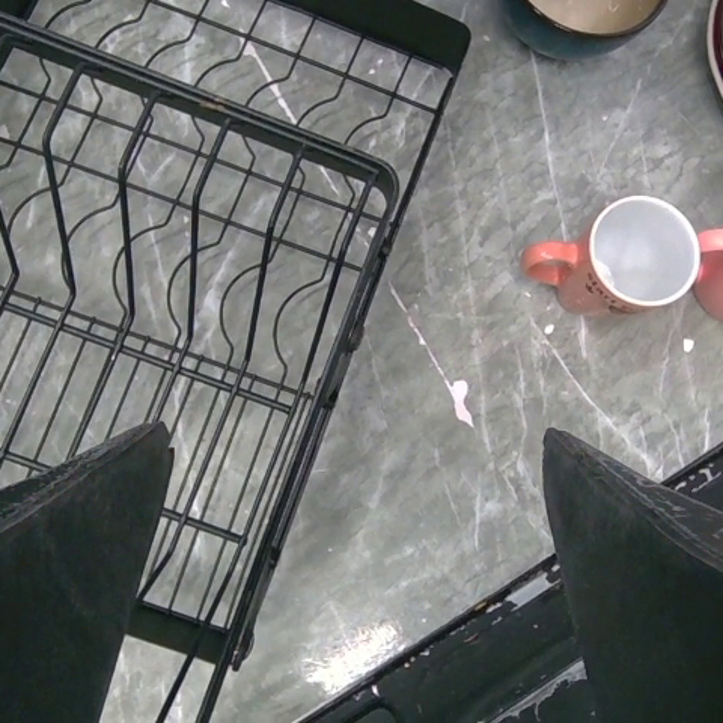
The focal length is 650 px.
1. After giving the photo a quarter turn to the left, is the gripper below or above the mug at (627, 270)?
below
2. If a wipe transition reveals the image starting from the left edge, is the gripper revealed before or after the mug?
before
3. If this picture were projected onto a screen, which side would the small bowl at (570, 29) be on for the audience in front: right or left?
right
